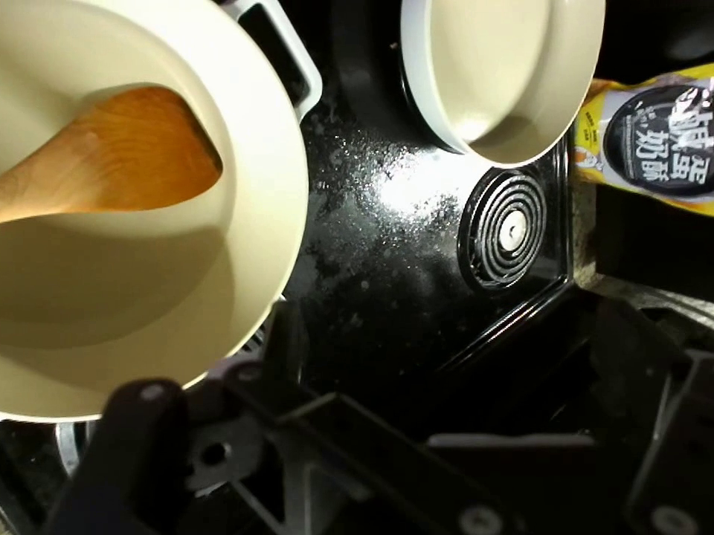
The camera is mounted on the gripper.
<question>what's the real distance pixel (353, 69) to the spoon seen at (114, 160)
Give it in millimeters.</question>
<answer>Around 248 mm</answer>
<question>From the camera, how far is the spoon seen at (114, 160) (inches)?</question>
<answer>Around 13.6 in</answer>
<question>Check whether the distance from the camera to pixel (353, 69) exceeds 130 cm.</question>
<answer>No</answer>
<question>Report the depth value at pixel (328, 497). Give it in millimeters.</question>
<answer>Around 98 mm</answer>
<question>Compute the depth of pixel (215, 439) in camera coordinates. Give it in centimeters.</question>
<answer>Around 11.2 cm</answer>
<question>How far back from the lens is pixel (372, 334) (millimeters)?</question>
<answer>Around 612 mm</answer>
